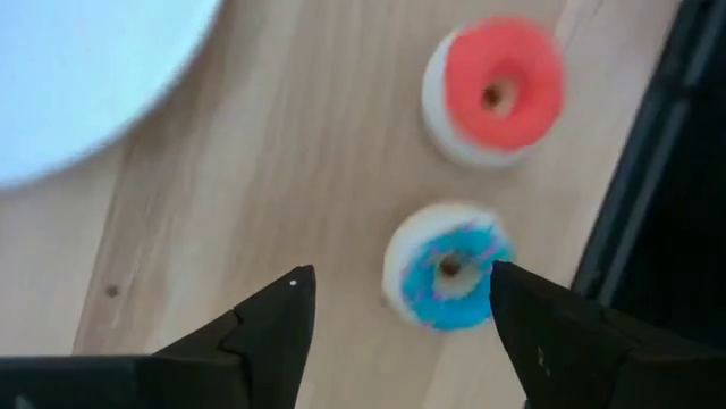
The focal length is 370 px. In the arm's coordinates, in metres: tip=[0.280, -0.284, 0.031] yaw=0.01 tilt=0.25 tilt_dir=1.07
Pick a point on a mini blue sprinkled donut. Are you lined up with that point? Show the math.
Mini blue sprinkled donut: pixel (449, 240)
Where the gripper would land: (378, 241)
Error right in the image ≈ 0.025 m
Error up in the image ≈ 0.004 m
Image right, in the arm's axes = (cos(yaw), sin(yaw)) = (cos(0.01), sin(0.01)) = (1.000, 0.010)
Image up, in the arm's axes = (-sin(yaw), cos(yaw)) = (-0.010, 1.000)
Move = error right × image right + error up × image up = 0.025 × (1.000, 0.010) + 0.004 × (-0.010, 1.000) = (0.025, 0.004) m
New position = tip + move = (0.280, -0.284) + (0.025, 0.004) = (0.305, -0.280) m
Distance to move = √(0.025² + 0.004²) = 0.025 m
Lined up (within 0.02 m)? 0.025 ≥ 0.02, so no
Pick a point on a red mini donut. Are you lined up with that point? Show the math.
Red mini donut: pixel (503, 50)
Where the gripper would land: (378, 241)
Error right in the image ≈ 0.040 m
Error up in the image ≈ 0.071 m
Image right, in the arm's axes = (cos(yaw), sin(yaw)) = (cos(0.01), sin(0.01)) = (1.000, 0.010)
Image up, in the arm's axes = (-sin(yaw), cos(yaw)) = (-0.010, 1.000)
Move = error right × image right + error up × image up = 0.040 × (1.000, 0.010) + 0.071 × (-0.010, 1.000) = (0.039, 0.071) m
New position = tip + move = (0.280, -0.284) + (0.039, 0.071) = (0.319, -0.213) m
Distance to move = √(0.039² + 0.071²) = 0.081 m
Lined up (within 0.02 m)? 0.081 ≥ 0.02, so no
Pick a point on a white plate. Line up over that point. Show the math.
White plate: pixel (96, 55)
Where the gripper would land: (378, 241)
Error right in the image ≈ -0.097 m
Error up in the image ≈ 0.069 m
Image right, in the arm's axes = (cos(yaw), sin(yaw)) = (cos(0.01), sin(0.01)) = (1.000, 0.010)
Image up, in the arm's axes = (-sin(yaw), cos(yaw)) = (-0.010, 1.000)
Move = error right × image right + error up × image up = -0.097 × (1.000, 0.010) + 0.069 × (-0.010, 1.000) = (-0.098, 0.068) m
New position = tip + move = (0.280, -0.284) + (-0.098, 0.068) = (0.182, -0.216) m
Distance to move = √((-0.098)² + 0.068²) = 0.119 m
Lined up to begin with (within 0.02 m)? 0.119 ≥ 0.02, so no
